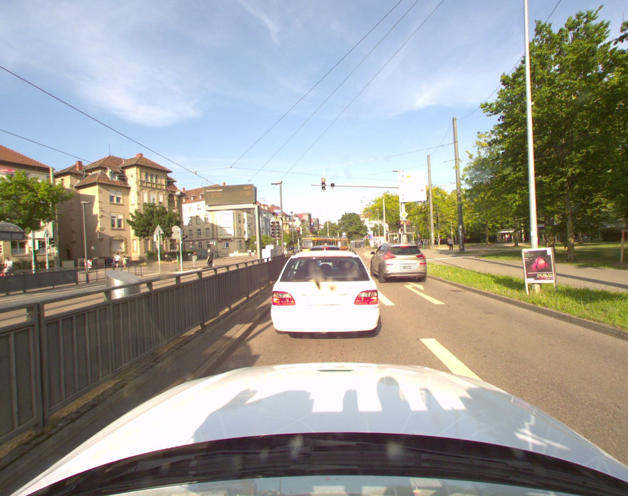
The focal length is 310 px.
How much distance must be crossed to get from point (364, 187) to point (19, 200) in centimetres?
3567

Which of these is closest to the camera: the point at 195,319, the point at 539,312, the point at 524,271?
the point at 195,319

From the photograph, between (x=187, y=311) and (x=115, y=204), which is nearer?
(x=187, y=311)

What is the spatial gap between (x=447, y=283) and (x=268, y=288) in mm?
6856

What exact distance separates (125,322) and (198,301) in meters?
1.83

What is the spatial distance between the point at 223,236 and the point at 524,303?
75101 mm

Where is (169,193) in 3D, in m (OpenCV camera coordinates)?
(-25.64, -9.50, 55.40)

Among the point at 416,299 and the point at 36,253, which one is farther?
the point at 36,253

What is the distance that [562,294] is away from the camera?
7.20 m

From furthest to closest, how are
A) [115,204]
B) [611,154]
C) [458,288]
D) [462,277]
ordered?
[115,204], [611,154], [462,277], [458,288]

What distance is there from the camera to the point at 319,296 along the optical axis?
468 centimetres

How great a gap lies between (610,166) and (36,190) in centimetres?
4358

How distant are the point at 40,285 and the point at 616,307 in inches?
835

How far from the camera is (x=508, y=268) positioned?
522 inches

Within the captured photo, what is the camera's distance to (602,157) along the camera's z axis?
14015 millimetres

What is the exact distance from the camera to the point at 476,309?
22.9 feet

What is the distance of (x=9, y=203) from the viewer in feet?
94.8

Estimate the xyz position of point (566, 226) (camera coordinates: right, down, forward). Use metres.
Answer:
(13.90, -1.18, 16.29)

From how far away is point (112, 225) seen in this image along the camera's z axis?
52672 mm

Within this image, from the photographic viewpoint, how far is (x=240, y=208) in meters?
10.2

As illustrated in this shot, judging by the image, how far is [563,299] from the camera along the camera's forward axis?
21.7ft

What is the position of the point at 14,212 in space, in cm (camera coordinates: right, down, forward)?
(-2877, -338, 3056)

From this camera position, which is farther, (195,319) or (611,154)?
(611,154)
